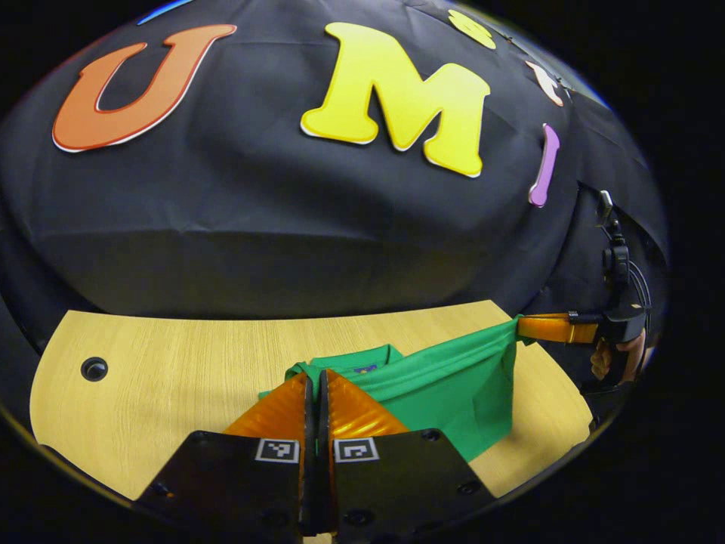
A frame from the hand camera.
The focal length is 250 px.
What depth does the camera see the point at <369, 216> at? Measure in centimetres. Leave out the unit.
35.1

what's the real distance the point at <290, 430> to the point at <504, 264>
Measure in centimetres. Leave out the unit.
64.3

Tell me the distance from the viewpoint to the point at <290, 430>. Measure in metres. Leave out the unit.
0.076

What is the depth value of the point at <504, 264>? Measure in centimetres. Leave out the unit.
56.2

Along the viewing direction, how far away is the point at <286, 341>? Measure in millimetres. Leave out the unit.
353

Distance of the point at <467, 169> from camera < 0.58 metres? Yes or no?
yes

